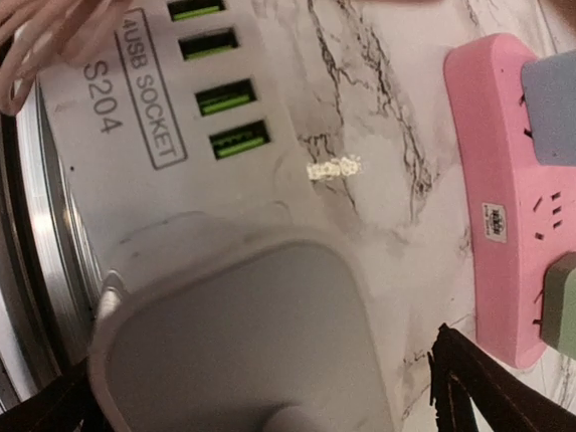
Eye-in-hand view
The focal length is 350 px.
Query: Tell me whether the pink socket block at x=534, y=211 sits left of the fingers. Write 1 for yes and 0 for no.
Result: 0
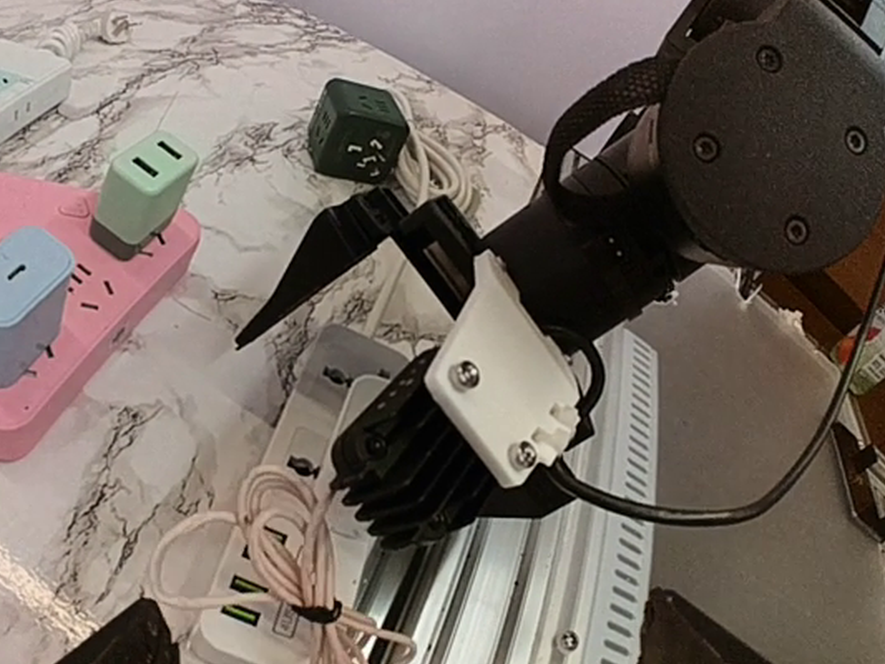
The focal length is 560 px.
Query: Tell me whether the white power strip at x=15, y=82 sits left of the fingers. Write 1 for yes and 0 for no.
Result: 1
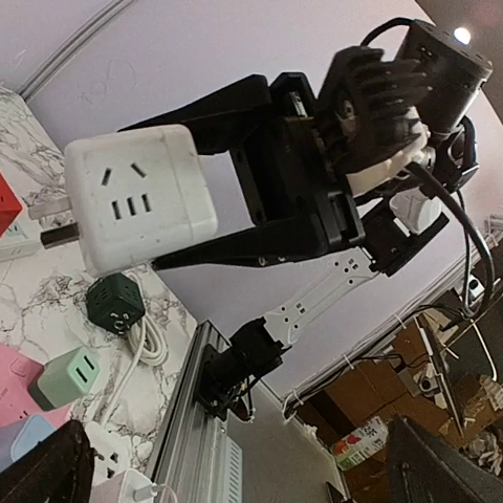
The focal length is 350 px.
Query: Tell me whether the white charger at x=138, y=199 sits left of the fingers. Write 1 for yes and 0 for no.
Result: 1
